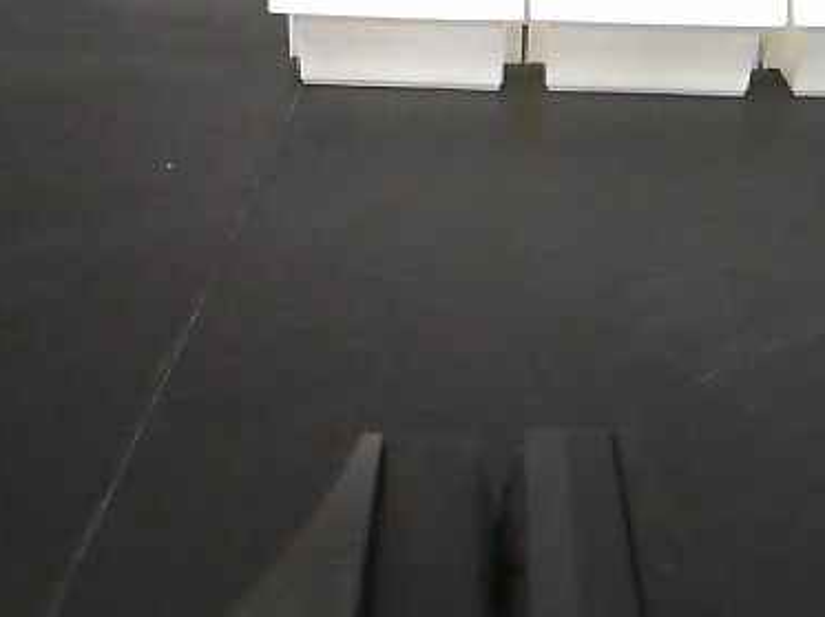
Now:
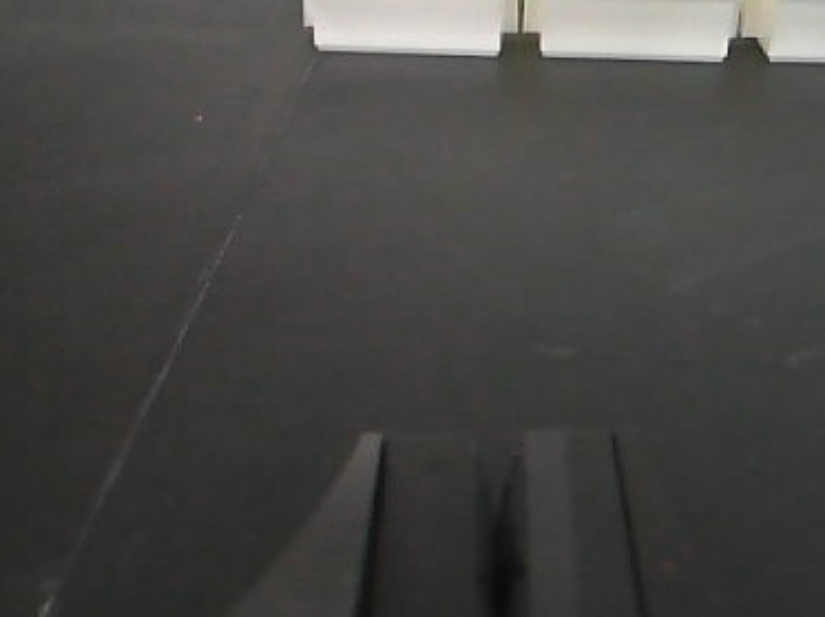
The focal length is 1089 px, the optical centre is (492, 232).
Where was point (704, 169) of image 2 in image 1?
[729, 226]
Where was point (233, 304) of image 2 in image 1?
[197, 401]
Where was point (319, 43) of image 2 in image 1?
[306, 75]
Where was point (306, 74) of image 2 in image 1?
[290, 111]
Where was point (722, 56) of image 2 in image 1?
[743, 90]
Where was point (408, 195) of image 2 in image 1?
[400, 260]
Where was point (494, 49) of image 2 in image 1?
[495, 83]
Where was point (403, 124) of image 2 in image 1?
[396, 172]
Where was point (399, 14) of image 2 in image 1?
[392, 44]
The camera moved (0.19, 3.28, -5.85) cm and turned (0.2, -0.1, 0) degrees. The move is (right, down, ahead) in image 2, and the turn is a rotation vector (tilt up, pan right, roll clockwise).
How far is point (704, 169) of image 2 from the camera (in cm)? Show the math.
Match in image 1: (729, 226)
Lens distortion: small
With the camera's turn undone = (729, 226) rotated by (-0.2, 0.1, 0) degrees = (731, 230)
Shift in y = 230 - 169 = 61 px
Pixels from centre = 230 - 232 = -2 px
Depth = (focal length · move down - pixels from centre · move ahead) / shift = (1089 · 3.28 - (-2) · (-5.85)) / 61 = (3571.92 - 11.7) / 61 = 3560.22 / 61 = 58.4 cm
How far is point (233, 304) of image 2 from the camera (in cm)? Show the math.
Match in image 1: (197, 401)
Lens distortion: small
With the camera's turn undone = (197, 401) rotated by (-0.2, 0.1, 0) degrees = (199, 405)
Shift in y = 405 - 304 = 101 px
Pixels from centre = 405 - 232 = 173 px
Depth = (focal length · move down - pixels from centre · move ahead) / shift = (1089 · 3.28 - 173 · (-5.85)) / 101 = (3571.92 - (-1012.05)) / 101 = 4583.97 / 101 = 45.4 cm
